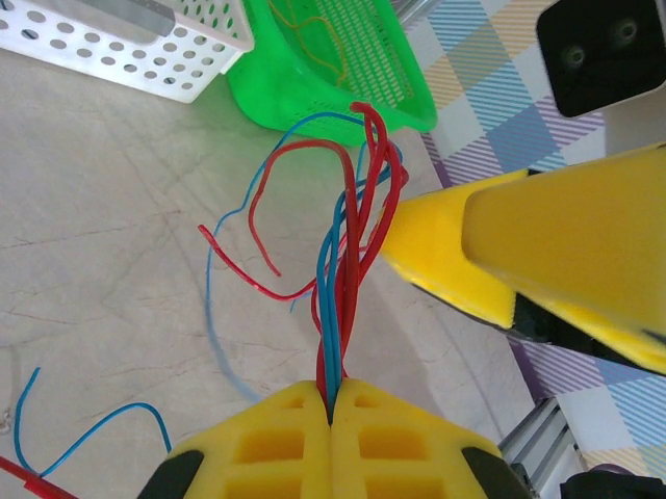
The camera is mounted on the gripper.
Prompt: is the surface at x=463, y=80 further away than 40 centimetres from cam
Response: yep

Prompt: is the surface at x=270, y=301 further away than 20 centimetres from cam
Response: yep

Prompt: is the surface at x=260, y=369 further away than 70 centimetres from cam
Response: nope

